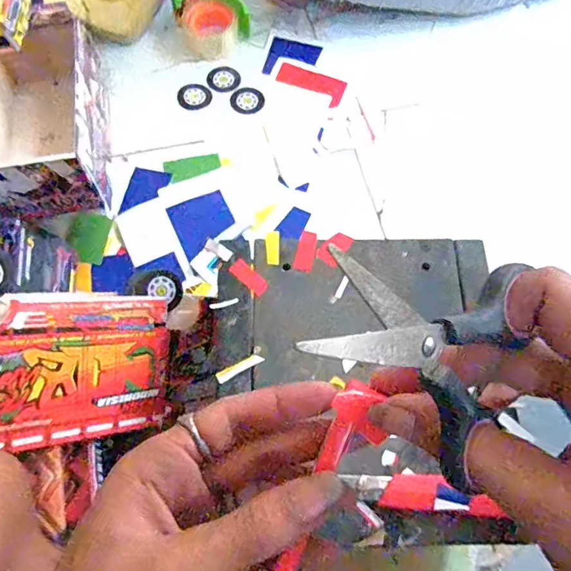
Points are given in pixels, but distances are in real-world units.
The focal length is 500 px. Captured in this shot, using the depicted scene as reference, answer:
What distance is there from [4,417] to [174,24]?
0.696 metres

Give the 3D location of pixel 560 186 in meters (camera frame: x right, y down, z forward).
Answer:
(0.403, -0.146, 0.736)

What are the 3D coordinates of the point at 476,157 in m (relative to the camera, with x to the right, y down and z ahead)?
(0.296, -0.199, 0.774)

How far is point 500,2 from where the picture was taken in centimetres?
81.4

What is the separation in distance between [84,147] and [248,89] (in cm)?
33.4

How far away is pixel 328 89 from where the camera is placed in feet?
2.695

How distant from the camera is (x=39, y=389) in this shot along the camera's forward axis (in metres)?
0.448

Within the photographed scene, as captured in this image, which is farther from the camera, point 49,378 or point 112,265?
point 112,265

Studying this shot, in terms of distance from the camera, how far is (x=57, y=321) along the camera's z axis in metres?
0.456

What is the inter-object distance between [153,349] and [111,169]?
359mm

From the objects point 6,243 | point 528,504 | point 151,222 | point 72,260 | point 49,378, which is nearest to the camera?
point 528,504

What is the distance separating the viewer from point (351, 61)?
84.1 cm

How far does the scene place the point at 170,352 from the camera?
0.549 metres

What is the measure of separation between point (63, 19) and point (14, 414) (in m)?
0.528

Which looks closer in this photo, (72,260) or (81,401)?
(81,401)

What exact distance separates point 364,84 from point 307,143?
0.501 ft

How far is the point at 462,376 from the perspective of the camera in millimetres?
168

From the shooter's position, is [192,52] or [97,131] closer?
[97,131]

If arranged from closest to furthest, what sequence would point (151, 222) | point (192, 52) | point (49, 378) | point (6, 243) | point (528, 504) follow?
point (528, 504) < point (49, 378) < point (6, 243) < point (151, 222) < point (192, 52)

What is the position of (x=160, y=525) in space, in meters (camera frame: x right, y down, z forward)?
(-0.049, 0.094, 0.196)

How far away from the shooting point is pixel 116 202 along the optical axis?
29.69 inches

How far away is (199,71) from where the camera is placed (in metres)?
0.816

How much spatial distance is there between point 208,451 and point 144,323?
1.055 ft
